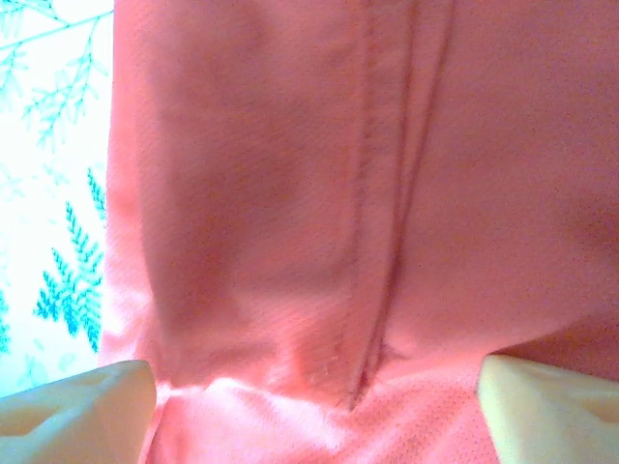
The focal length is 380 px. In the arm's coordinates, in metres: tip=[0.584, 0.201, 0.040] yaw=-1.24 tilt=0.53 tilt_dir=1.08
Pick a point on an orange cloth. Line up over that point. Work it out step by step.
Orange cloth: pixel (364, 193)
Going straight down, the gripper lands at: (340, 348)
Error right in the picture ≈ 0.007 m
Error up in the picture ≈ 0.045 m
Picture right, in the arm's axes = (cos(yaw), sin(yaw)) = (cos(-1.24), sin(-1.24)) = (0.325, -0.946)
Picture up, in the arm's axes = (-sin(yaw), cos(yaw)) = (0.946, 0.325)
Move = error right × picture right + error up × picture up = 0.007 × (0.325, -0.946) + 0.045 × (0.946, 0.325) = (0.045, 0.008) m
New position = tip + move = (0.584, 0.201) + (0.045, 0.008) = (0.629, 0.209) m
Length of the move = √(0.045² + 0.008²) = 0.046 m
Lined up before moving (within 0.02 m)? 0.046 ≥ 0.02, so no
